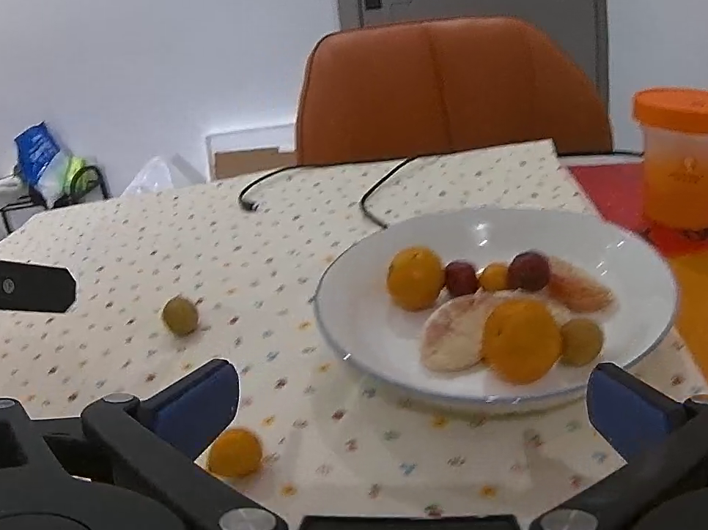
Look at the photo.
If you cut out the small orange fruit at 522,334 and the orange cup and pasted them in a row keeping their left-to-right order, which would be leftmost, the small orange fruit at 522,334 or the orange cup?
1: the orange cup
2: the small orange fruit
2

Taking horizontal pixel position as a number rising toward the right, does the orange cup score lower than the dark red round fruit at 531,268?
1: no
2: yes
1

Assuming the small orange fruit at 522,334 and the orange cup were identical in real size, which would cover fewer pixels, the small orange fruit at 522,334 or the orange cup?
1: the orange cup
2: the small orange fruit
1

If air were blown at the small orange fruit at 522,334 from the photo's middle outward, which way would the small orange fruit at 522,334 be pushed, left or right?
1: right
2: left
1

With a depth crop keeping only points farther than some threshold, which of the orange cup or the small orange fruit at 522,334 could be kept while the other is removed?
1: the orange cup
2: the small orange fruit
1

